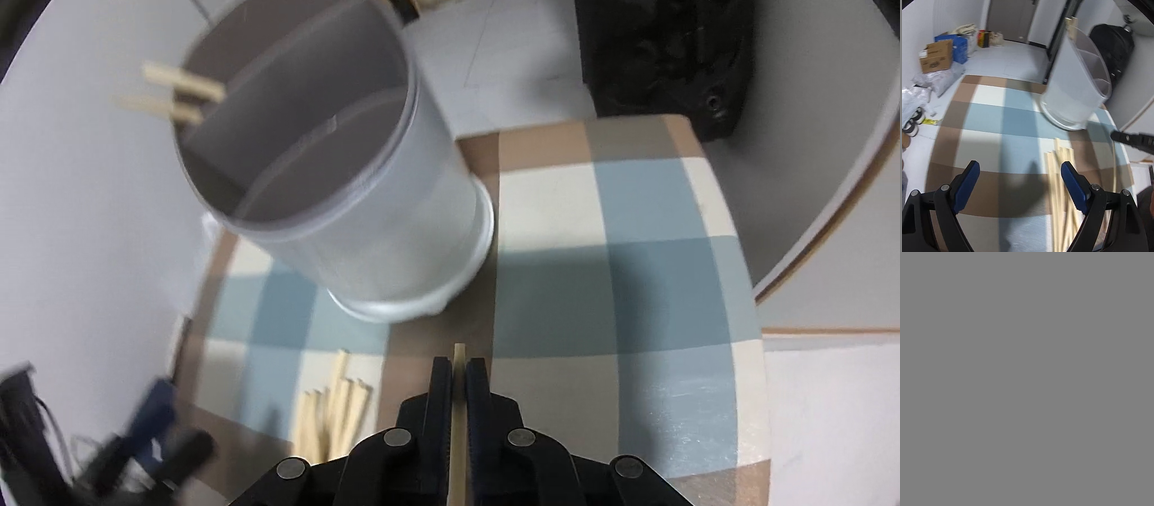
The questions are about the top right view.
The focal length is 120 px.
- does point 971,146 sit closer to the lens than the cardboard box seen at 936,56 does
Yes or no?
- Yes
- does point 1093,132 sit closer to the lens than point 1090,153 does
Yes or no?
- No
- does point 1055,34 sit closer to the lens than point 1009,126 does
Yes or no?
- No
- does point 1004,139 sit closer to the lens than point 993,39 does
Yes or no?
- Yes
